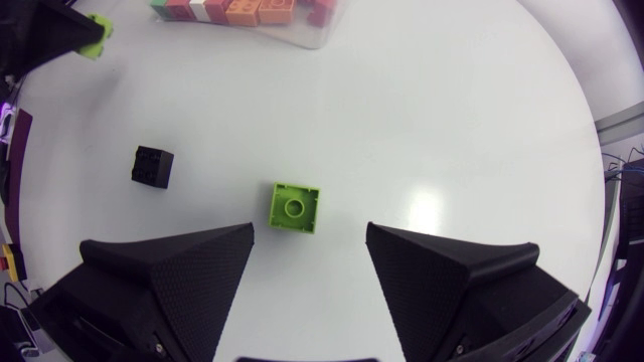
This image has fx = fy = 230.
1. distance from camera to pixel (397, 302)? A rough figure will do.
About 0.07 meters.
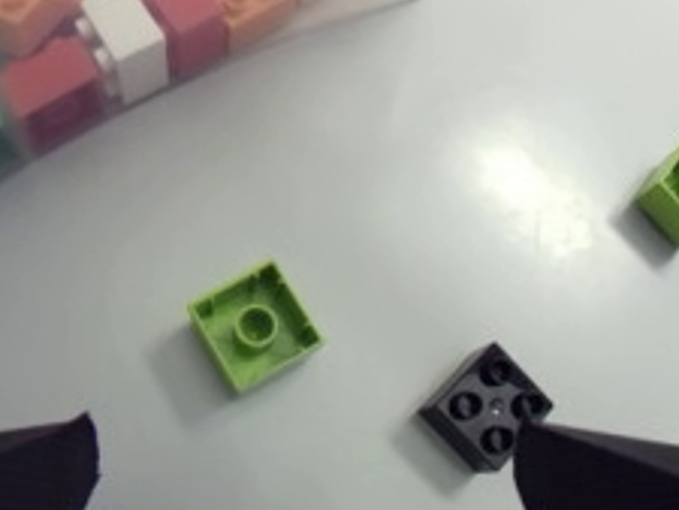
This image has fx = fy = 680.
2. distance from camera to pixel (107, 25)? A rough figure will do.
About 0.19 meters.
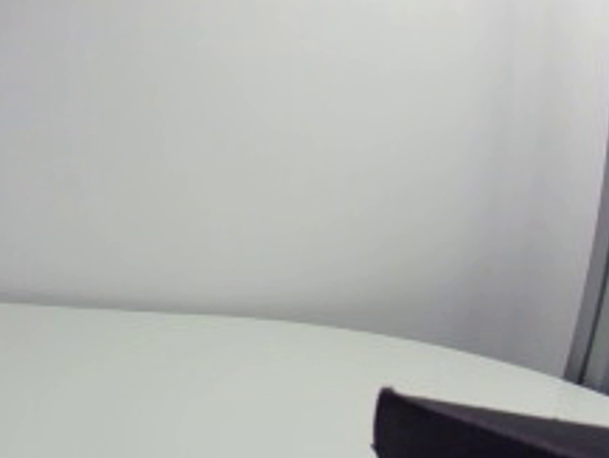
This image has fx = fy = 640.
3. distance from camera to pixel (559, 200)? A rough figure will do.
About 0.93 meters.
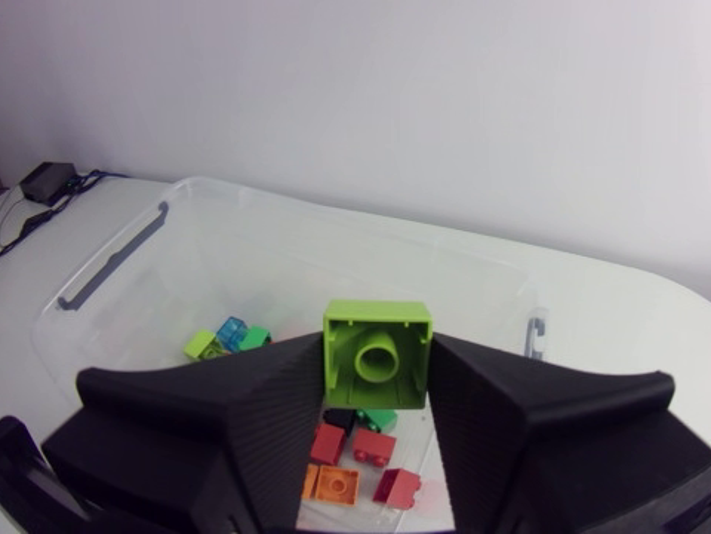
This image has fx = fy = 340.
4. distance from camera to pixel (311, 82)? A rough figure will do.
About 0.40 meters.
